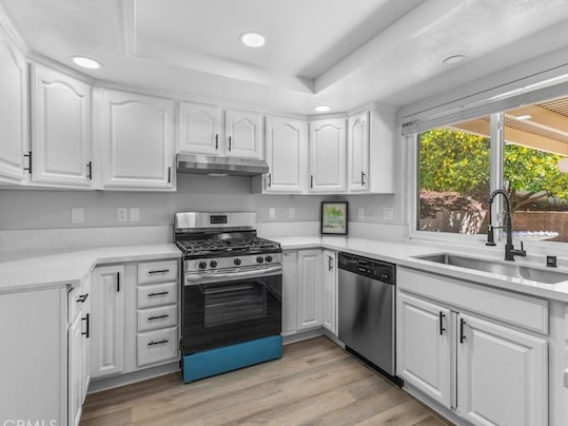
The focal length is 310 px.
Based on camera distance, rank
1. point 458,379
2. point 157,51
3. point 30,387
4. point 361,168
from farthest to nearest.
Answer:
point 361,168, point 157,51, point 458,379, point 30,387

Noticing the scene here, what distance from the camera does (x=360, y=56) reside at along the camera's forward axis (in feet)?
6.95

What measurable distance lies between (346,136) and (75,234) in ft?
8.42

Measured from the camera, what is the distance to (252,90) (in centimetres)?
256

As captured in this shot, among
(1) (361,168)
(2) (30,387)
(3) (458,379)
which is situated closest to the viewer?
(2) (30,387)

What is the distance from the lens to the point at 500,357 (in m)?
1.53

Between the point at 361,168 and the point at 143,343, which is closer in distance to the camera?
the point at 143,343

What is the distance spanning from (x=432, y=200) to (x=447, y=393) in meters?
1.59

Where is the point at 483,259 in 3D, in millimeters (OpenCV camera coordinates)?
(1374, 323, 2115)

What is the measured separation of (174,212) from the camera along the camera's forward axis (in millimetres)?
2907

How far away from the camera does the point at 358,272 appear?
248 centimetres

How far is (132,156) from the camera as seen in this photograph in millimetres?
2505

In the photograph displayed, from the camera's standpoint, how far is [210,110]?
2.77 m

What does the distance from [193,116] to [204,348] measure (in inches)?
74.5

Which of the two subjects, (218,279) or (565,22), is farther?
(218,279)

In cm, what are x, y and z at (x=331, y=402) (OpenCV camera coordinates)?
(31, 123, 203)

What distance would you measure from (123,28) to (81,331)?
5.66ft

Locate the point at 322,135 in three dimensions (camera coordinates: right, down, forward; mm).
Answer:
(408, -805, 3213)

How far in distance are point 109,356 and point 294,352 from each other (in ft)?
4.65

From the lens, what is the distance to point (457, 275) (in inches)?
67.1

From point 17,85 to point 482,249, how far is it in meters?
3.18

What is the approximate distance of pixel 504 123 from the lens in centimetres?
223

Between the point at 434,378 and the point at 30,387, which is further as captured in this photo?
the point at 434,378
